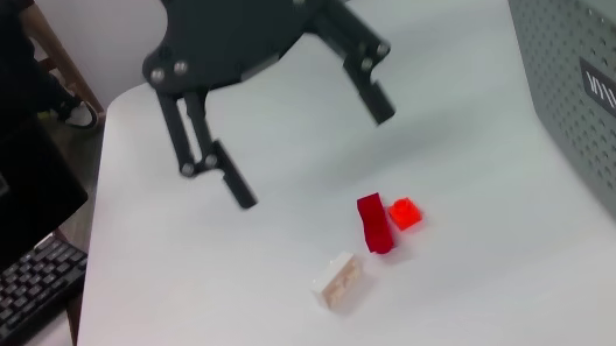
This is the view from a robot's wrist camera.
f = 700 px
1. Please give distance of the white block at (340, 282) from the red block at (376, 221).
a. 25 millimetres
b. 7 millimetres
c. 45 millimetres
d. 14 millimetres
c
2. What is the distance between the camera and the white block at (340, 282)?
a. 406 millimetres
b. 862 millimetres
a
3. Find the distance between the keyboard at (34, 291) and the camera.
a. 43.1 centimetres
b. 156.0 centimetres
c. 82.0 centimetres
c
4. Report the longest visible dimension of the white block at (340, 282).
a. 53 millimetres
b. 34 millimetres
b
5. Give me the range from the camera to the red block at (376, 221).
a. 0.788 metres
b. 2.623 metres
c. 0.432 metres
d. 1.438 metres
c
